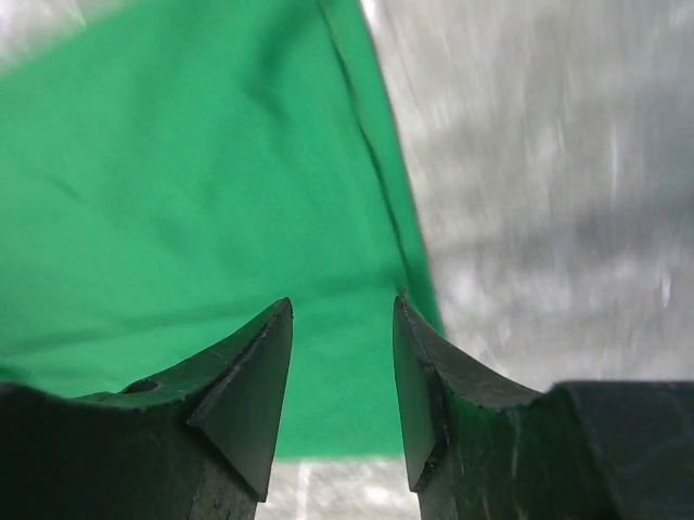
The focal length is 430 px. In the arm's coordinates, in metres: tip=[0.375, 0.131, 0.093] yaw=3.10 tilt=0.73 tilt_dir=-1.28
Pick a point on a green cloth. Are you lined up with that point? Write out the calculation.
Green cloth: at (203, 170)
Where the gripper would land if lowered straight down: (389, 265)
Gap right in the image ≈ -0.106 m
Gap up in the image ≈ 0.049 m
Image right, in the arm's axes = (cos(yaw), sin(yaw)) = (cos(3.10), sin(3.10)) = (-0.999, 0.042)
Image up, in the arm's axes = (-sin(yaw), cos(yaw)) = (-0.042, -0.999)
Move = gap right × image right + gap up × image up = -0.106 × (-0.999, 0.042) + 0.049 × (-0.042, -0.999) = (0.104, -0.053) m
New position = tip + move = (0.375, 0.131) + (0.104, -0.053) = (0.479, 0.078) m
Distance to move = √(0.104² + (-0.053)²) = 0.117 m
Lined up (within 0.02 m)? 0.117 ≥ 0.02, so no
